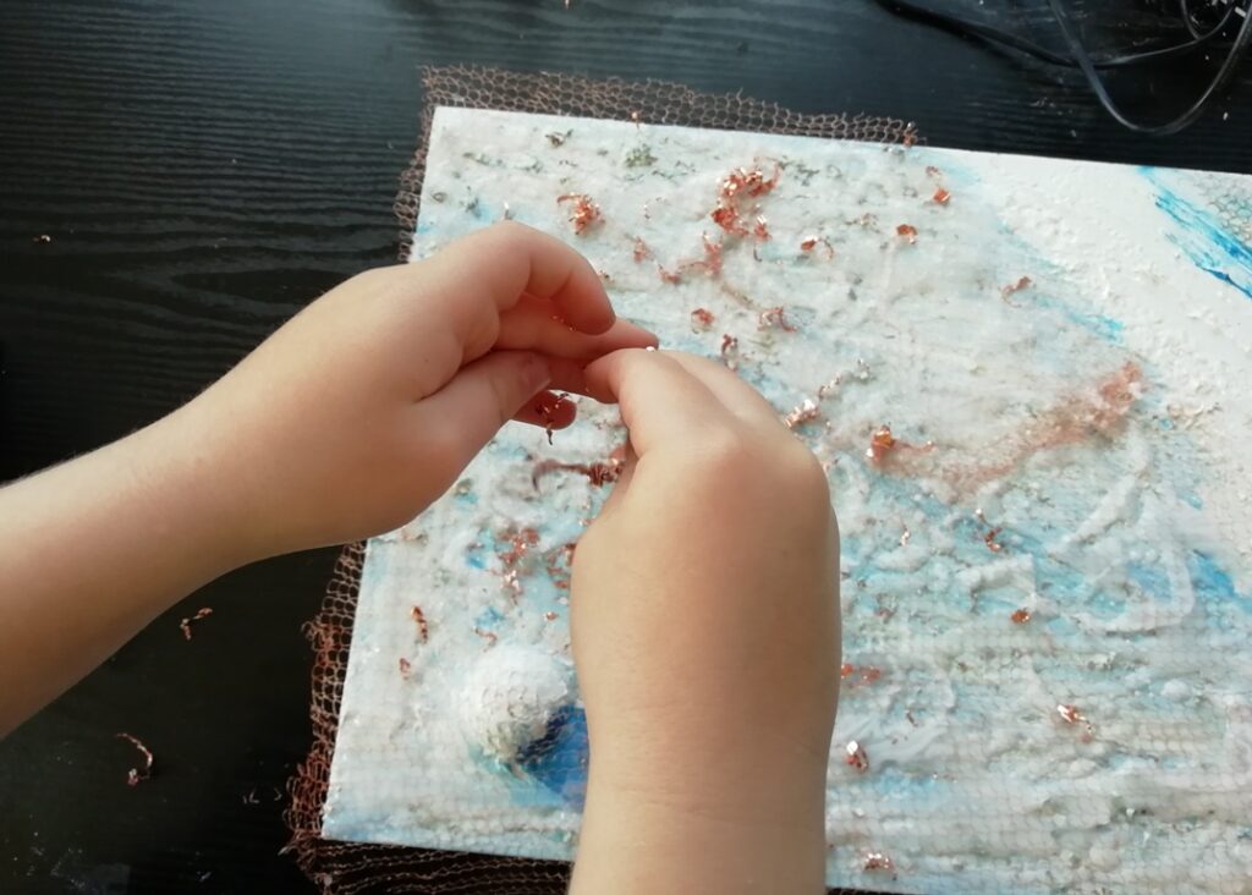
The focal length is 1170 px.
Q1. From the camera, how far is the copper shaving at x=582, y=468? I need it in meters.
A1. 0.321 m

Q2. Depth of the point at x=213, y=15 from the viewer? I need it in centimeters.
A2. 35.9 cm

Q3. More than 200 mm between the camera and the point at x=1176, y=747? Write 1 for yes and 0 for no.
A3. 1

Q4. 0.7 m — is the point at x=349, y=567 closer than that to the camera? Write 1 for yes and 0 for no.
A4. 1

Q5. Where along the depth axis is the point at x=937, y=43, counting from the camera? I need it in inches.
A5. 14.1 in

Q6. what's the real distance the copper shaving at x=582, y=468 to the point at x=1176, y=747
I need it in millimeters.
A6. 173 mm

